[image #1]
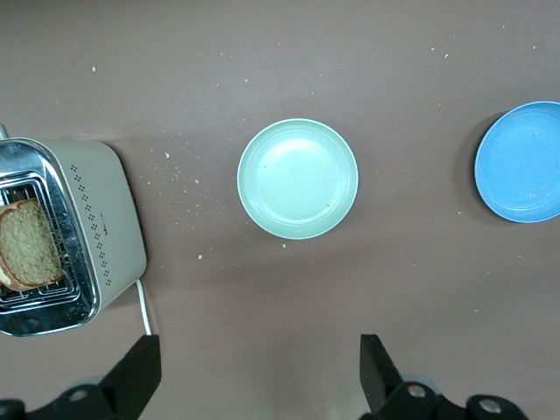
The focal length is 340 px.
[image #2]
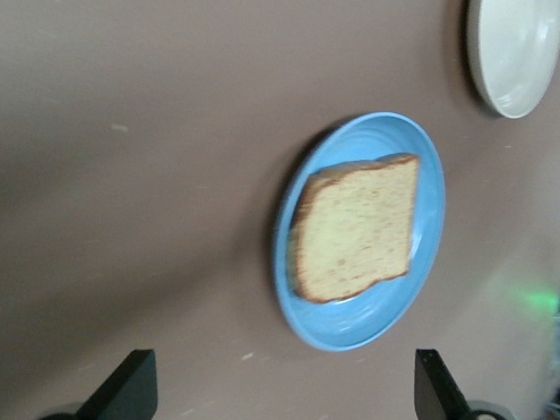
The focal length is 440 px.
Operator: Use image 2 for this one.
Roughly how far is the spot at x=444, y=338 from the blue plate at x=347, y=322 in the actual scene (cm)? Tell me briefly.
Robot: About 21.2 centimetres, straight-line.
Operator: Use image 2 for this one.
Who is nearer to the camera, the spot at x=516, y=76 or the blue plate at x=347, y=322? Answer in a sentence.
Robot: Pretty sure it's the blue plate at x=347, y=322.
